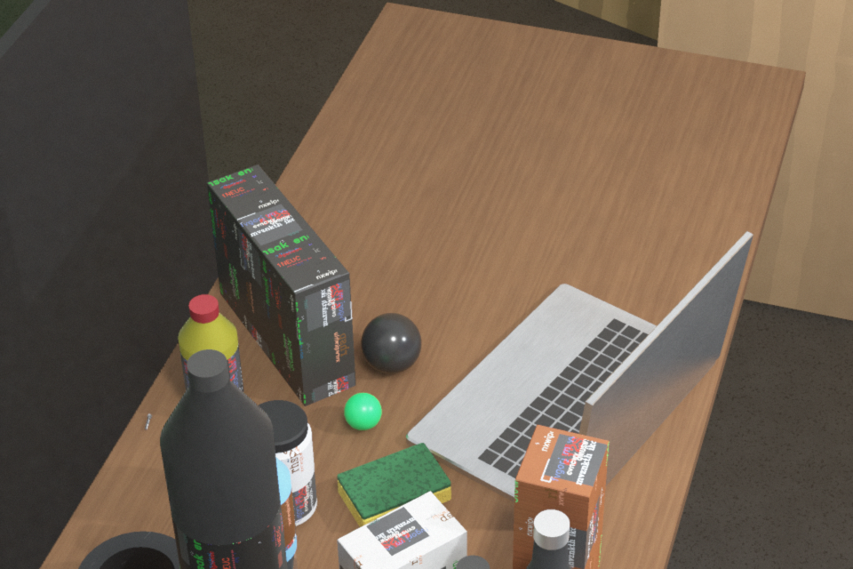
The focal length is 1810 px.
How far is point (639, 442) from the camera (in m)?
1.882
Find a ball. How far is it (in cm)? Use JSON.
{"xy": [391, 343], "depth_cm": 194.3}
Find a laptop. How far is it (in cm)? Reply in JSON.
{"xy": [571, 367], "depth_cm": 197.4}
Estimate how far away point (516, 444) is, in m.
1.888
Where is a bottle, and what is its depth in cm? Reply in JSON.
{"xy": [222, 474], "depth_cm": 136.8}
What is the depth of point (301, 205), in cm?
220.9
